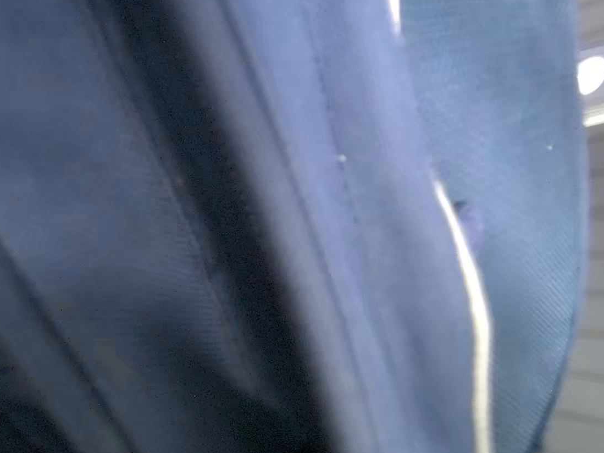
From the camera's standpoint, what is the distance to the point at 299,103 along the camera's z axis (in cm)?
5.7

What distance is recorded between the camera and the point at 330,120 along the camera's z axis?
0.206ft

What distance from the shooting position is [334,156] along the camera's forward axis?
6.4cm

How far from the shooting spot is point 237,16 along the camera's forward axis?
49mm

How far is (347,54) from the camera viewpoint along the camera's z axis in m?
0.06

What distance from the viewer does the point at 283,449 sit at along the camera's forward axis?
79mm

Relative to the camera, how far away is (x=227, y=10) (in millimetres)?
49

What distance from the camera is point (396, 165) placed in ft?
0.24
